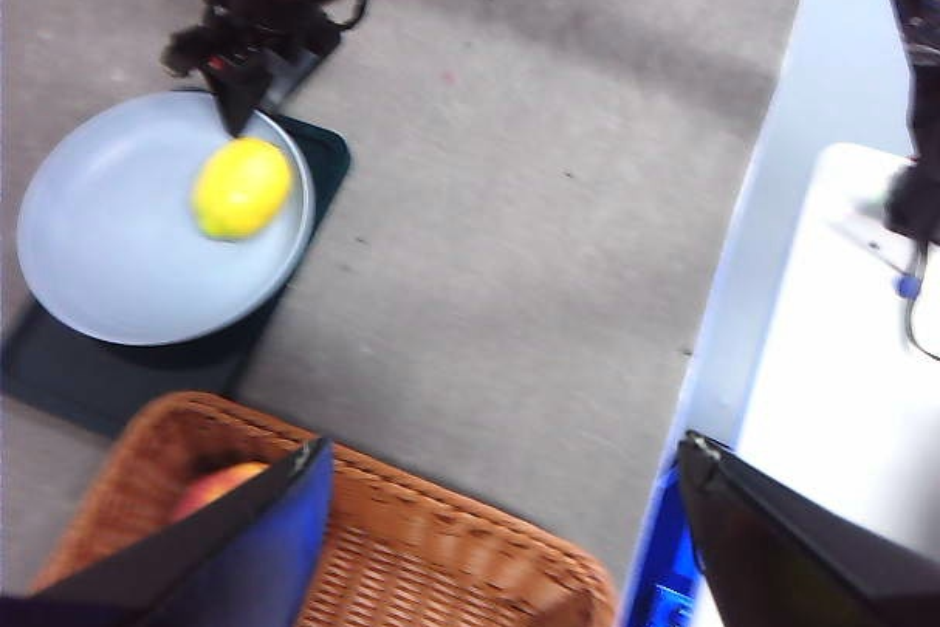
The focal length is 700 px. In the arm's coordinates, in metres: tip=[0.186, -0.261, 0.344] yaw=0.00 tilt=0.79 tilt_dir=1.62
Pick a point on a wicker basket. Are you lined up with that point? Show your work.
Wicker basket: pixel (420, 578)
Going straight down, the gripper lands at: (539, 592)
Gap right in the picture ~ -0.009 m
Gap up in the picture ~ -0.018 m
Picture right, in the arm's axes = (cos(yaw), sin(yaw)) = (cos(0.00), sin(0.00)) = (1.000, 0.000)
Picture up, in the arm's axes = (-sin(yaw), cos(yaw)) = (0.000, 1.000)
Move = gap right * picture right + gap up * picture up = -0.009 * (1.000, 0.000) + (-0.018) * (0.000, 1.000) = (-0.009, -0.018) m
Goal = tip + move = (0.186, -0.261) + (-0.009, -0.018) = (0.177, -0.279) m
Distance to move = sqrt((-0.009)**2 + (-0.018)**2) = 0.02012 m
Lined up (within 0.02 m)? 0.02012 >= 0.02, so no
